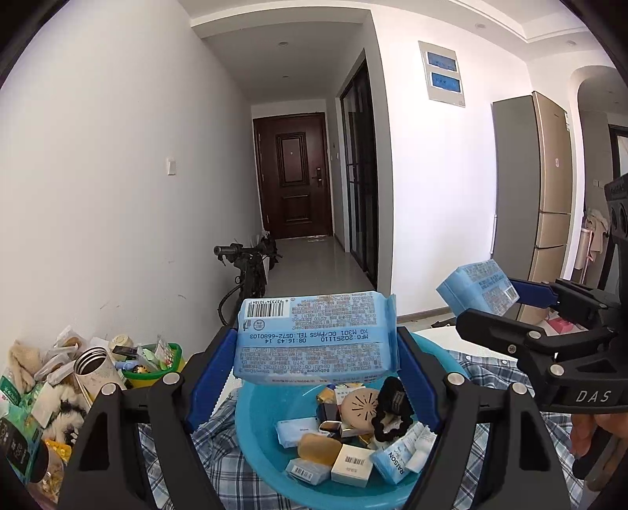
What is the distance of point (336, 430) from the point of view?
30.5 cm

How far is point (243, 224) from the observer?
2.744 meters

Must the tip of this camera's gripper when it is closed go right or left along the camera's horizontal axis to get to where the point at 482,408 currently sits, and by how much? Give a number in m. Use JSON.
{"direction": "right", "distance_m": 0.058}

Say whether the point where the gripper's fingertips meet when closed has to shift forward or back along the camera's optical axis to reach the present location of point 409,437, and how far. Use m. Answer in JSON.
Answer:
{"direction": "forward", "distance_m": 0.113}

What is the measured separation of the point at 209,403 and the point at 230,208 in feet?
7.673

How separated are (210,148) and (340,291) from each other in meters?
1.782

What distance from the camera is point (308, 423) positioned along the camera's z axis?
317mm

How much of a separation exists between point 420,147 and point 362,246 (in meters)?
1.609

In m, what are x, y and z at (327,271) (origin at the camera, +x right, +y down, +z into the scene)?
(0.171, 0.076, 2.883)

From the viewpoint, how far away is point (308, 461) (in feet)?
0.822

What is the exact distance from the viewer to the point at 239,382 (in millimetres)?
448

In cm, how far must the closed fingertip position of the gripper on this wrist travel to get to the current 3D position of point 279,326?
2.6

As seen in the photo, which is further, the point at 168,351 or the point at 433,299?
the point at 433,299

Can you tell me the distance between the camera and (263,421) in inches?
11.65

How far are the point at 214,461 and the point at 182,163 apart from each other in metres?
1.429

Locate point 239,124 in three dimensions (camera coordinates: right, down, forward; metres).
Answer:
(-0.948, -1.798, 2.607)

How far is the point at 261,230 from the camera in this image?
3946 millimetres

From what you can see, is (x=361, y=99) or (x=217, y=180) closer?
(x=217, y=180)

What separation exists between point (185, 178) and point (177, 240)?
0.396m

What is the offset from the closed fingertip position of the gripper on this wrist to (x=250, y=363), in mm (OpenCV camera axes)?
(-29, 11, -28)

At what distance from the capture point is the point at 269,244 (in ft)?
10.128

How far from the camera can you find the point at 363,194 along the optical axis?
2562 mm

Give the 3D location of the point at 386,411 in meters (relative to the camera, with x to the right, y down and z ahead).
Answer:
(0.103, 0.207, 0.284)

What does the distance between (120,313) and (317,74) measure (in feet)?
10.561

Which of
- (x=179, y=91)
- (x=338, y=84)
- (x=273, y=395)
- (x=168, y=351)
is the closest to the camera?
(x=273, y=395)

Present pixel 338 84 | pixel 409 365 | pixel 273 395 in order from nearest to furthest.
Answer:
pixel 409 365
pixel 273 395
pixel 338 84

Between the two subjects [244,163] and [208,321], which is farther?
[244,163]
